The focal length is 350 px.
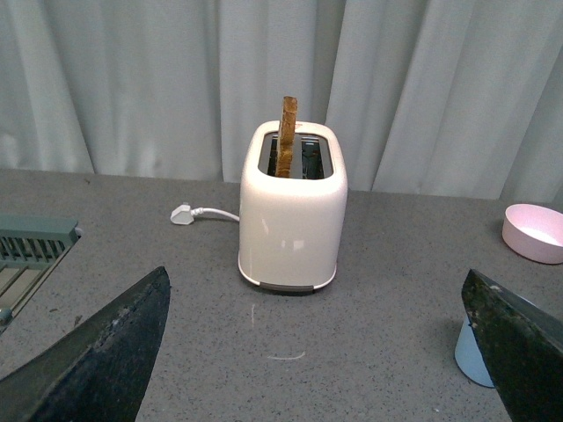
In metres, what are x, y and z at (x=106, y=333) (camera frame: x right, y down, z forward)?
(-0.035, 0.024, 0.071)

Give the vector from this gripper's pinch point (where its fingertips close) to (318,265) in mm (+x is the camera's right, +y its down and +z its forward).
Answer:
(36, 42, 333)

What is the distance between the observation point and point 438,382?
0.370 m

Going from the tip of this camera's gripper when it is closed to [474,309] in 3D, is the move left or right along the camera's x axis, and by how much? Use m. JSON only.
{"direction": "right", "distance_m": 0.041}

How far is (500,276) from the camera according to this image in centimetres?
51.8

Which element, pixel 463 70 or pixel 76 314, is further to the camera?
pixel 463 70

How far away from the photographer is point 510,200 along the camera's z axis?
71.8cm

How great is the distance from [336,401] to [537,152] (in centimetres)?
61.7

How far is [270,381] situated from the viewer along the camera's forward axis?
0.361 m

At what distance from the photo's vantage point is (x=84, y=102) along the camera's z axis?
64.3 cm

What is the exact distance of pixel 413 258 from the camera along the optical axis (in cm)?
54.3

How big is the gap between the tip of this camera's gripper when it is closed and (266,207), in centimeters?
29.2

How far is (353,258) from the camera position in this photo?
53.4cm

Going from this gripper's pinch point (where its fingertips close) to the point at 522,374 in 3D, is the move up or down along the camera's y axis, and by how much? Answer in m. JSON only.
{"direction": "down", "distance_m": 0.017}

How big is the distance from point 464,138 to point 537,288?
28.6cm

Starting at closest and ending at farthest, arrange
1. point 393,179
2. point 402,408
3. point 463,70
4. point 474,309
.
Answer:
point 474,309 < point 402,408 < point 463,70 < point 393,179

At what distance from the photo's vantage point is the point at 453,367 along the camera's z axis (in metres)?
0.386

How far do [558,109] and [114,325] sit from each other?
0.784 metres

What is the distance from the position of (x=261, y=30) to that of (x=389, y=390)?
53.0cm

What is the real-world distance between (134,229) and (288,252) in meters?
0.289

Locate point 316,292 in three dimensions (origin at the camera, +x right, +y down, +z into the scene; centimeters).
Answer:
(4.7, 10.2, 46.9)

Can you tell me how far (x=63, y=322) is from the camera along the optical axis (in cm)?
40.8

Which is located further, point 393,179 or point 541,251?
point 393,179

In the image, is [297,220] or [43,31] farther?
[43,31]

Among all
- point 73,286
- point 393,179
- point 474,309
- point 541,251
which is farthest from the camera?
point 393,179

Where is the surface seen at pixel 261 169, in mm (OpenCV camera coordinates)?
(-23, -54, 409)

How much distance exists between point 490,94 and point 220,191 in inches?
20.00
